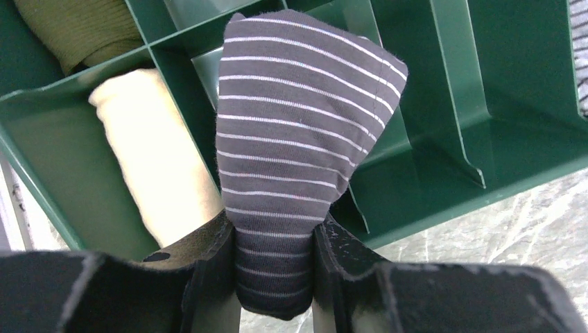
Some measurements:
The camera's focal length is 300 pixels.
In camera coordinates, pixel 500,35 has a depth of 19 centimeters.
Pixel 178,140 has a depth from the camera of 18 centimeters.
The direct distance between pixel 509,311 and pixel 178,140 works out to 18 centimeters.
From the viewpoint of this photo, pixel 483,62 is 21 centimeters away.
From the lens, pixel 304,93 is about 9 centimeters away.
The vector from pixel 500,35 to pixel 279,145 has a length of 19 centimeters.
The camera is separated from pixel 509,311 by 3 centimeters.
